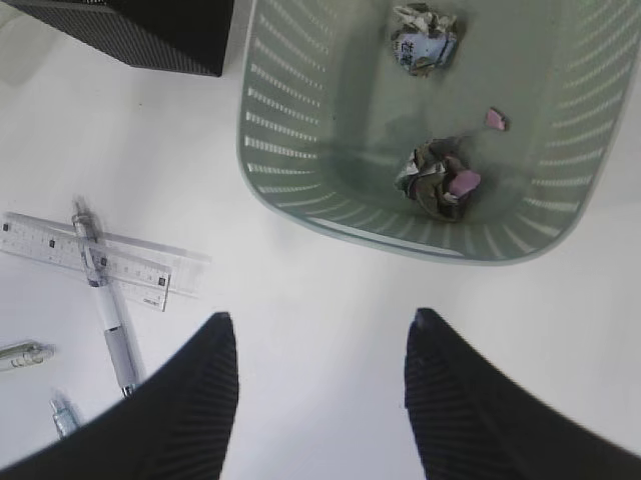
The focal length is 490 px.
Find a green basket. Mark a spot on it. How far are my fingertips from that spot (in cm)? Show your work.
Where the fingertips would meet: pixel (317, 324), depth ≈ 12.1 cm
Green basket: pixel (335, 115), depth ≈ 30.2 cm
Ahead = object depth - fingertip depth = 30.2 - 12.1 = 18.1 cm
Right of the fingertips ≈ 0.9 cm
Down from the fingertips ≈ -9.1 cm
Straight-line distance = √(ahead² + right² + down²) = √(18.1² + 0.9² + (-9.1)²) = 20.3 cm
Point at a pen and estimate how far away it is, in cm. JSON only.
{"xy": [94, 265], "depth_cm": 34.3}
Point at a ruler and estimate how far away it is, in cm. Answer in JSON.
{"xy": [143, 280], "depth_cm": 34.1}
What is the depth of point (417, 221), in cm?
27.5
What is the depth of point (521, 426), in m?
0.07
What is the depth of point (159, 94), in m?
0.34
